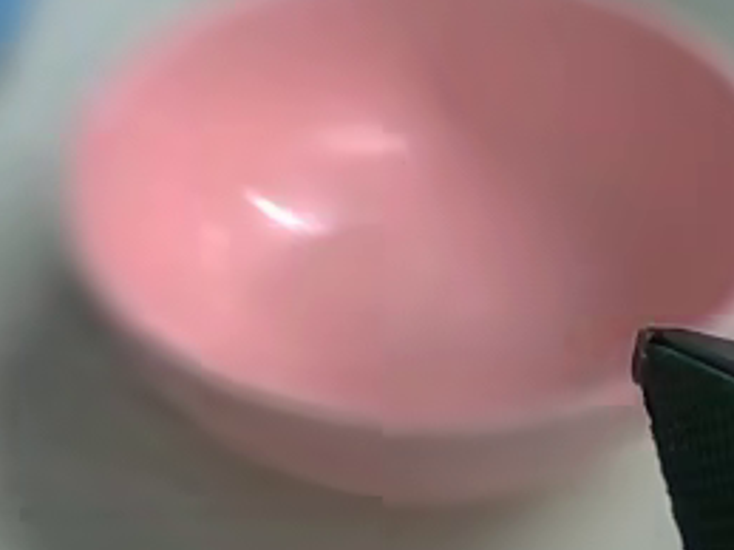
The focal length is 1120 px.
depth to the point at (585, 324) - 0.246 m.
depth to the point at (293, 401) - 0.183 m.
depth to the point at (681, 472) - 0.101 m.
